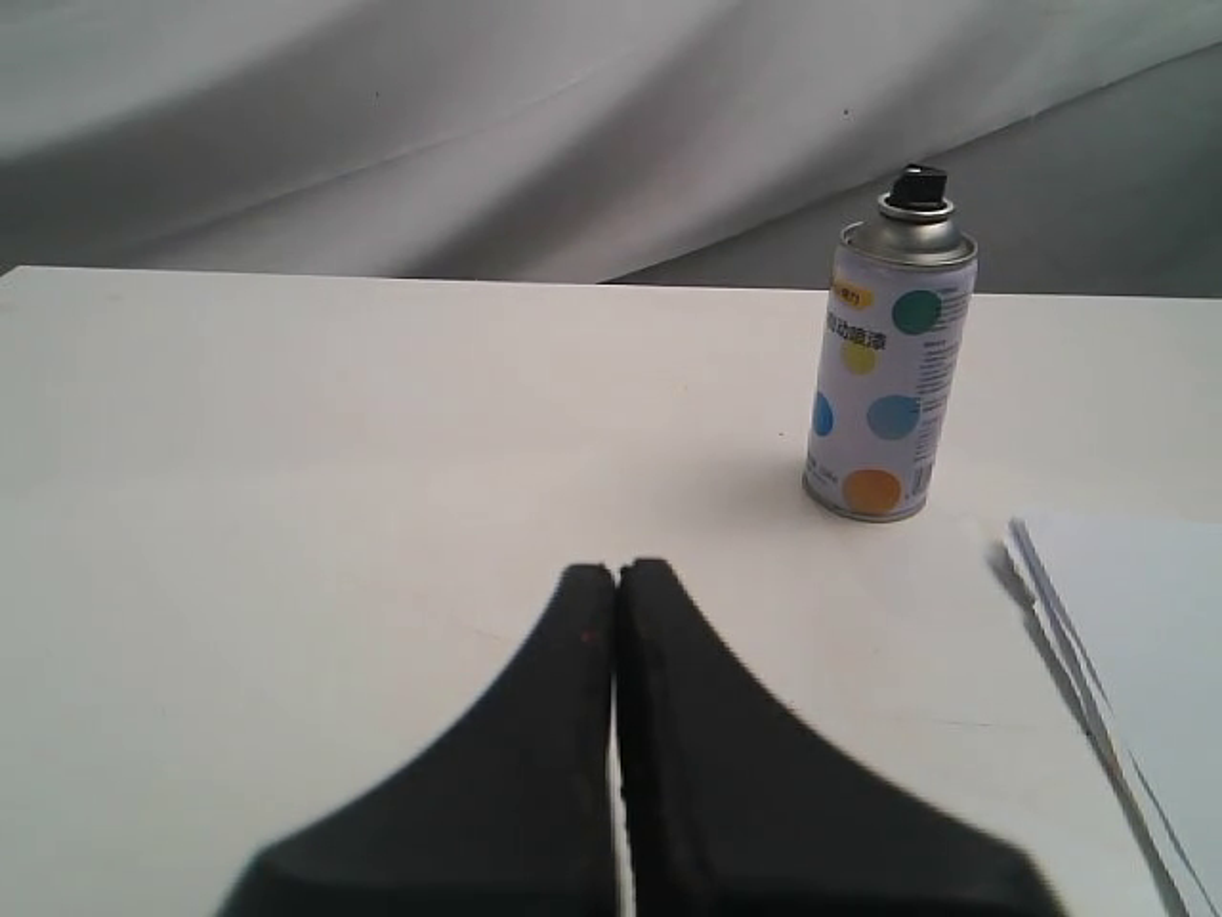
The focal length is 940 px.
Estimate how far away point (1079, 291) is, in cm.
95.8
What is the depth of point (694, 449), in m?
0.506
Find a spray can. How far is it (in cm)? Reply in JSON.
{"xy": [902, 285], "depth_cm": 39.1}
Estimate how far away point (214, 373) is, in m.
0.581
